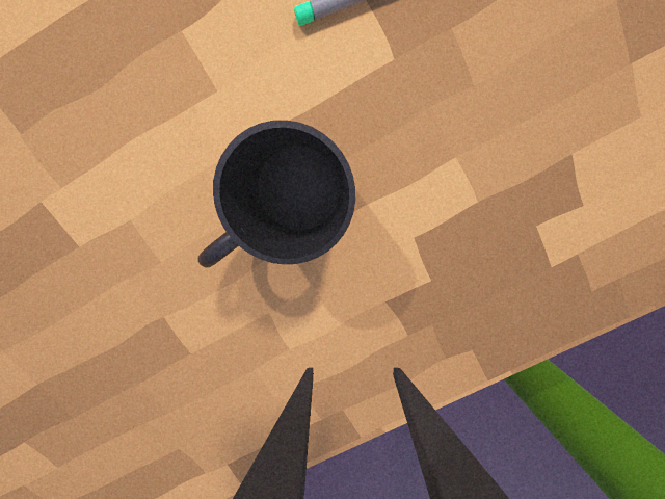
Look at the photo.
Prompt: distance the mug at [281, 194] and the surface at [487, 76]
Roughly is fine.
Response: Roughly 17 cm.

Prompt: Less than 40 cm between the lens and the mug at [281, 194]?
Response: Yes.

Prompt: I need the depth offset of the surface at [355, 429] relative to the surface at [376, 179], please. Roughly is fine.
Response: Roughly 6 cm.

Prompt: Which is the more faraway one, the surface at [487, 76] or the surface at [81, 465]?
Response: The surface at [81, 465].

Prompt: Quick one: depth of the surface at [69, 84]? Roughly is fine.
Response: Roughly 18 cm.

Prompt: Let me know whether the surface at [466, 55] is farther from the camera than 32 cm.
Response: No.

